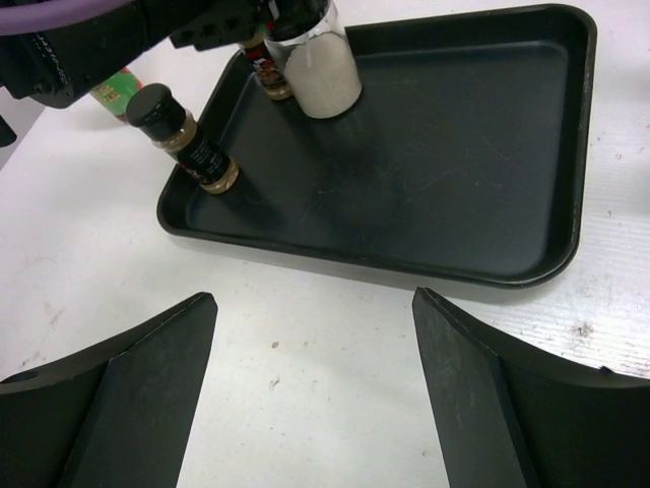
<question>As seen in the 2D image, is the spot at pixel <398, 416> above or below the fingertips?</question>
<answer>below</answer>
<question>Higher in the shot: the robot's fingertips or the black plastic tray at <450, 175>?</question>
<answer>the black plastic tray at <450, 175></answer>
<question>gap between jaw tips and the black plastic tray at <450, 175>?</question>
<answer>about 198 mm</answer>
